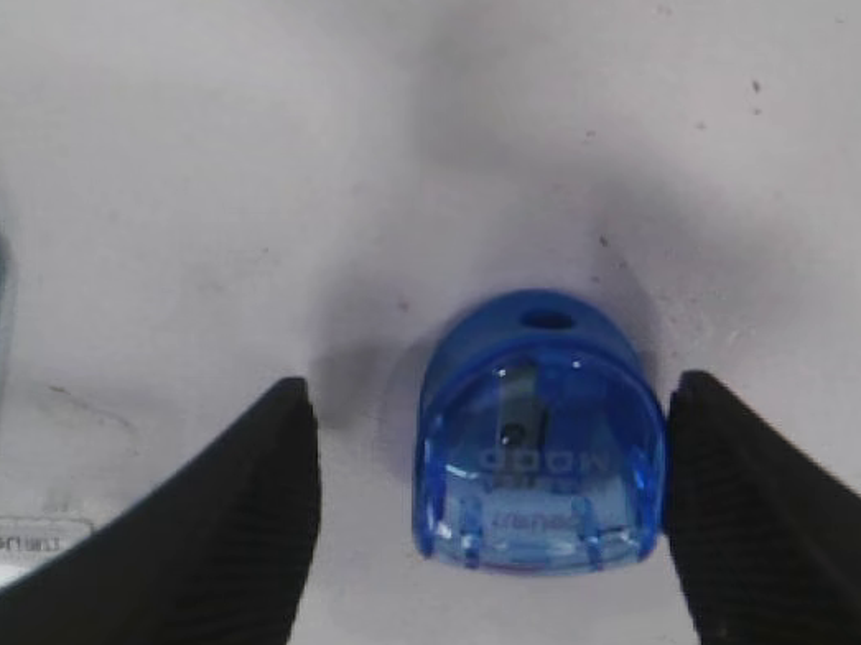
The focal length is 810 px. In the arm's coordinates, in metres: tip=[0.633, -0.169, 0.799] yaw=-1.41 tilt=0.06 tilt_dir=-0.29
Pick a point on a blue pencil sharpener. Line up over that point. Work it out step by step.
Blue pencil sharpener: at (539, 453)
Where the gripper would land: (487, 398)
Error right in the picture ≈ 0.007 m
Error up in the picture ≈ -0.003 m
Picture right, in the arm's axes = (cos(yaw), sin(yaw)) = (cos(-1.41), sin(-1.41)) = (0.160, -0.987)
Picture up, in the arm's axes = (-sin(yaw), cos(yaw)) = (0.987, 0.160)
Move = error right × picture right + error up × picture up = 0.007 × (0.160, -0.987) + (-0.003) × (0.987, 0.160) = (-0.002, -0.007) m
Goal = tip + move = (0.633, -0.169) + (-0.002, -0.007) = (0.631, -0.176) m
Distance to move = √((-0.002)² + (-0.007)²) = 0.007 m
Lined up before the move (within 0.02 m)? 0.007 < 0.02, so yes
